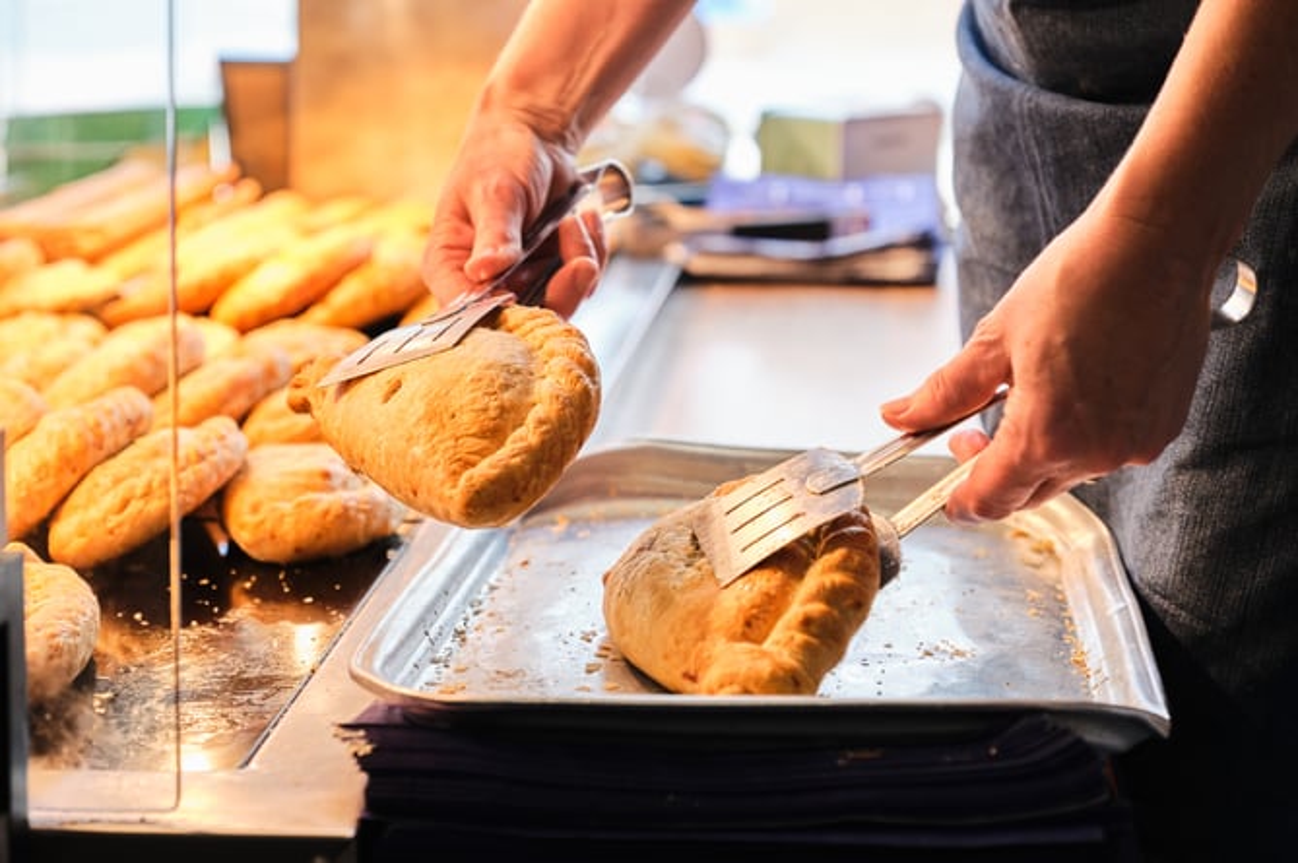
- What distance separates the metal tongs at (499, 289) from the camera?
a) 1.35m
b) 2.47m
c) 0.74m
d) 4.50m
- a
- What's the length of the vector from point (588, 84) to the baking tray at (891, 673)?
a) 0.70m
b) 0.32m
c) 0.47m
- c
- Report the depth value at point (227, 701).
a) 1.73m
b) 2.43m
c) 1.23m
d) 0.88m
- c
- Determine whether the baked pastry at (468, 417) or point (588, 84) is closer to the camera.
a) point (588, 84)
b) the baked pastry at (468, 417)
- b
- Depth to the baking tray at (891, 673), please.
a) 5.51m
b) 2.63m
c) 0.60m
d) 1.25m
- d
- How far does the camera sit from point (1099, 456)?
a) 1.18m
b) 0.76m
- a
